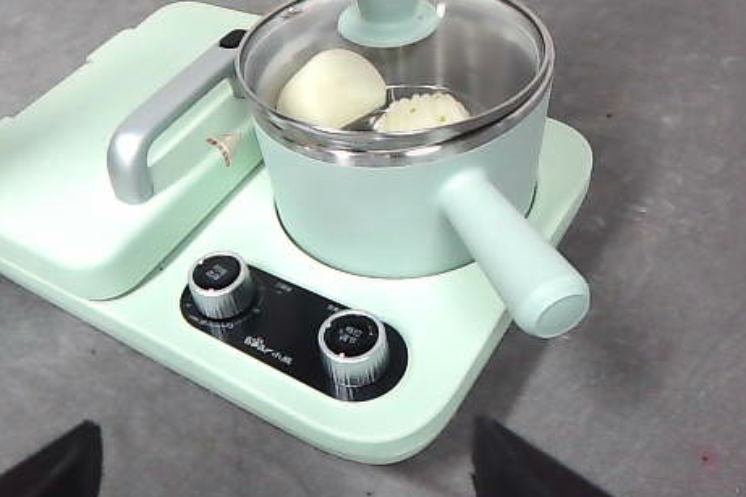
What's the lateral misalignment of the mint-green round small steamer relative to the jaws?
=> 6 cm right
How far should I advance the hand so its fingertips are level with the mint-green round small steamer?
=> Roughly 23 cm
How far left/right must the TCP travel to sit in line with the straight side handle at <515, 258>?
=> 10 cm right
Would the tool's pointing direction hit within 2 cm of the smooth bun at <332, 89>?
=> Nope
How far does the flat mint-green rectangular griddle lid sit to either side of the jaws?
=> 13 cm left
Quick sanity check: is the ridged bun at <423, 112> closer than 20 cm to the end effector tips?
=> Nope
